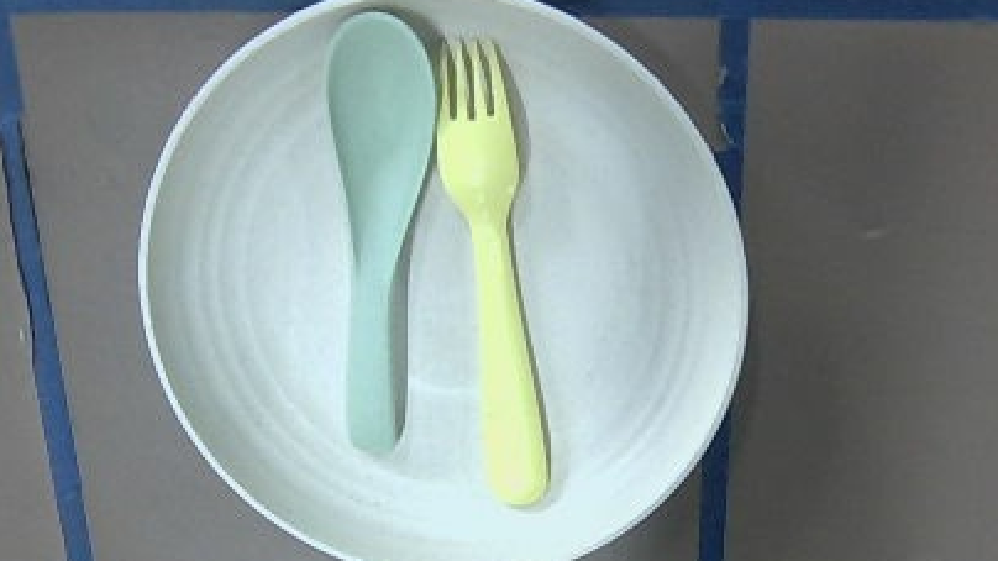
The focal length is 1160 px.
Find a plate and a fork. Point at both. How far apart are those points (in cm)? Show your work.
Plate: pixel (626, 223), depth ≈ 38.8 cm
Fork: pixel (478, 154), depth ≈ 36.5 cm
Offset across the image ≈ 5.0 cm
Depth offset = 38.8 − 36.5 = 2.3 cm
Distance = √(offset across the image² + depth offset²) = √(5.0² + 2.3²) = 5.5 cm
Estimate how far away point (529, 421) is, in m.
0.403
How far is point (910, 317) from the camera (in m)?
0.406
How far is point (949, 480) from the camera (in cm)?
42.9
